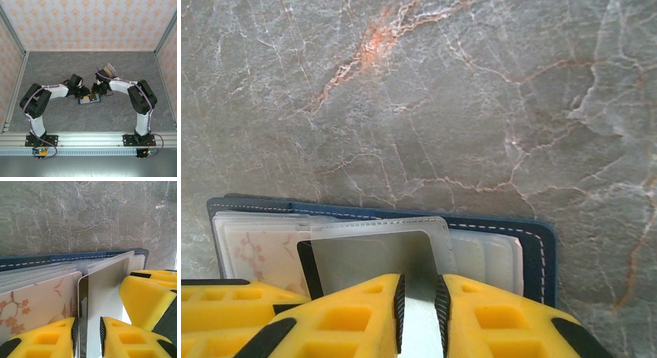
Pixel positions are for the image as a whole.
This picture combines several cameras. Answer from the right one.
### what depth is pixel <571, 291> at
[A] 0.08 m [B] 0.35 m [C] 0.22 m [D] 0.13 m
[A] 0.08 m

### is pixel <452, 76> further away than 0.046 m from cam
[A] Yes [B] No
[A] Yes

### What distance separates pixel <617, 108> from the camera?
[A] 0.14 m [B] 0.07 m [C] 0.05 m [D] 0.10 m
[B] 0.07 m

### How far is the grey card at <378, 253> from me, looking through this camera?
[A] 0.10 m [B] 0.05 m [C] 0.02 m
[A] 0.10 m

### From pixel <187, 148>, how far is the grey card at <378, 253>?
[A] 0.13 m [B] 0.06 m [C] 0.18 m [D] 0.09 m
[A] 0.13 m

### What distance separates pixel <187, 148> from the camera?
[A] 0.09 m [B] 0.15 m
[B] 0.15 m

### Next, the distance between pixel <571, 291> and pixel <605, 234>. Use m.
0.02 m

### Please estimate how far pixel <617, 108> lies from pixel <452, 76>.
[A] 0.04 m [B] 0.02 m
[A] 0.04 m

